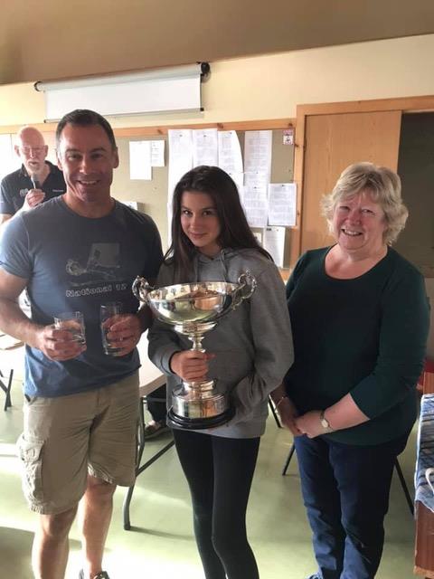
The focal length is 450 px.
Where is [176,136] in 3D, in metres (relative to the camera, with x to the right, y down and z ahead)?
(-0.32, -1.21, 3.59)

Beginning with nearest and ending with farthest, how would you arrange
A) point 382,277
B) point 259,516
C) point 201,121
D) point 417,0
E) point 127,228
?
point 382,277 → point 127,228 → point 259,516 → point 417,0 → point 201,121

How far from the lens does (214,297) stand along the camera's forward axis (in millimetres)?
1178

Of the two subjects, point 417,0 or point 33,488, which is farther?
point 417,0

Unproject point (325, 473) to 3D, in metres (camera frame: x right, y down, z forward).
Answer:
(0.35, 0.59, 1.46)

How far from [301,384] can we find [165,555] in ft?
3.53

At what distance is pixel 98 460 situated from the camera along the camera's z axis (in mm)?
1530

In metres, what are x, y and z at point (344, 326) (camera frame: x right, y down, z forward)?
(0.36, 0.10, 1.28)

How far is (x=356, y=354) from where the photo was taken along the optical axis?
4.19 ft

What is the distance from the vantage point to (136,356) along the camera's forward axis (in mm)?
1602

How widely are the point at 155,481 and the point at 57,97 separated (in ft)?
10.6

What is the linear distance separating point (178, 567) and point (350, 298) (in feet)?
4.42

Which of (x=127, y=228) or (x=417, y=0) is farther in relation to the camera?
(x=417, y=0)

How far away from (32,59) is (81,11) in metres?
0.66

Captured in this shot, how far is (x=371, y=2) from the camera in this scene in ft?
9.43

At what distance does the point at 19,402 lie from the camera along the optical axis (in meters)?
3.28

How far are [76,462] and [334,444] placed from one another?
803 millimetres

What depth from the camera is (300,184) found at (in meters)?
3.23

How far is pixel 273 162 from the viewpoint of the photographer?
3.32m

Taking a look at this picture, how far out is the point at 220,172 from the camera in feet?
4.17

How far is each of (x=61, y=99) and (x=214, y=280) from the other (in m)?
3.33

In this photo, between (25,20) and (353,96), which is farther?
(25,20)

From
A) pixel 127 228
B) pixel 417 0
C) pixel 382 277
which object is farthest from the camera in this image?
pixel 417 0
